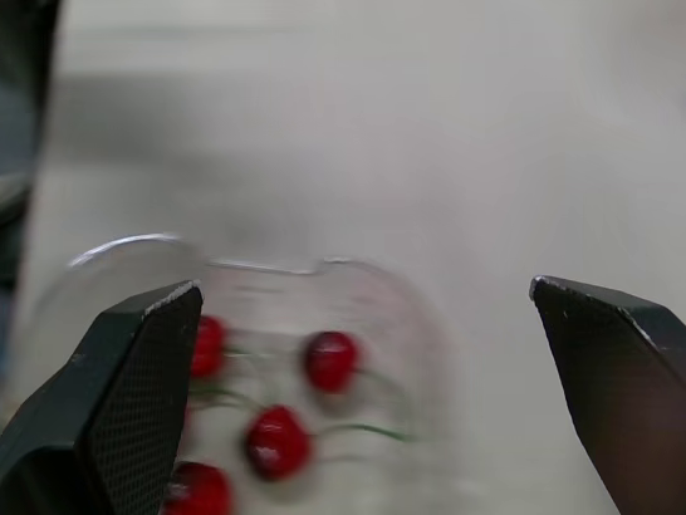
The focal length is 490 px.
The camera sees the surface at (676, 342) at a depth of 7 centimeters.
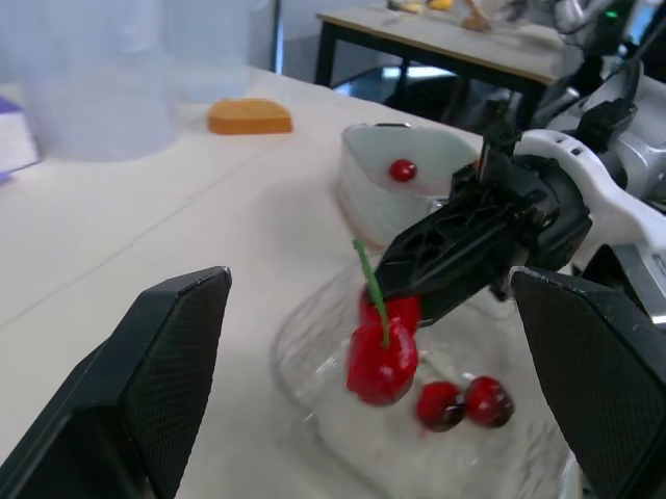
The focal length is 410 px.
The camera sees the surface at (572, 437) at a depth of 8 centimeters.
